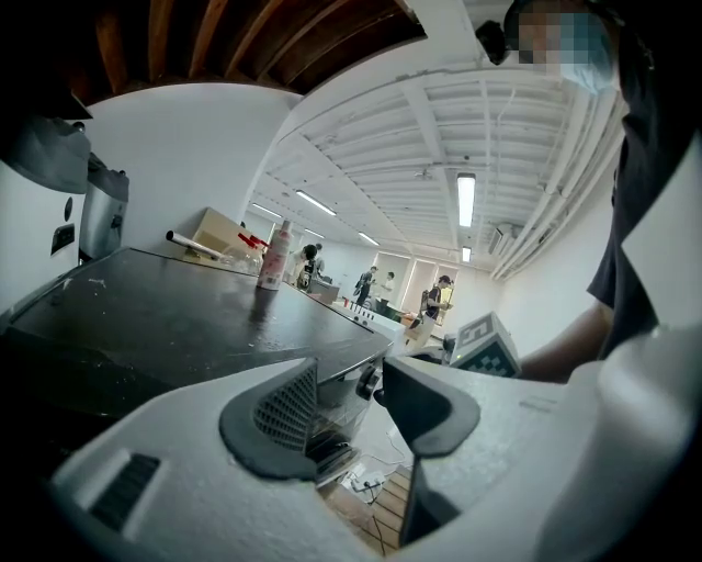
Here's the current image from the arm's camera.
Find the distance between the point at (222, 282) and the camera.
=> 1.2 feet
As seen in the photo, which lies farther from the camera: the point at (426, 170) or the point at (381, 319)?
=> the point at (381, 319)
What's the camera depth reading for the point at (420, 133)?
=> 4.6 feet
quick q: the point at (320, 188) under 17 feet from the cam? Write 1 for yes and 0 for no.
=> 1
